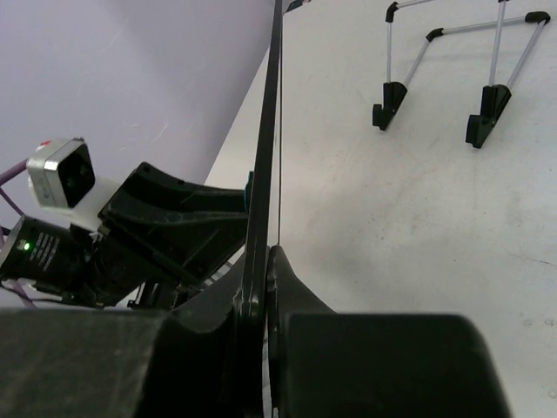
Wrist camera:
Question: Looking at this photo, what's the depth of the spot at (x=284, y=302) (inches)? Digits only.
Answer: 3.4

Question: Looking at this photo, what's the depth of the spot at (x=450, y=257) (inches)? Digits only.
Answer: 14.5

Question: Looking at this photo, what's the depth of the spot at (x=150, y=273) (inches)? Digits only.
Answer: 11.5

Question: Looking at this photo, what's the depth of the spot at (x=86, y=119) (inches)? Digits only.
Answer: 30.2

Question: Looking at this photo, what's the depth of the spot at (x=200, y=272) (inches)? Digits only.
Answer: 11.5

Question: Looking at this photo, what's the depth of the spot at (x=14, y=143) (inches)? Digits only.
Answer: 27.5

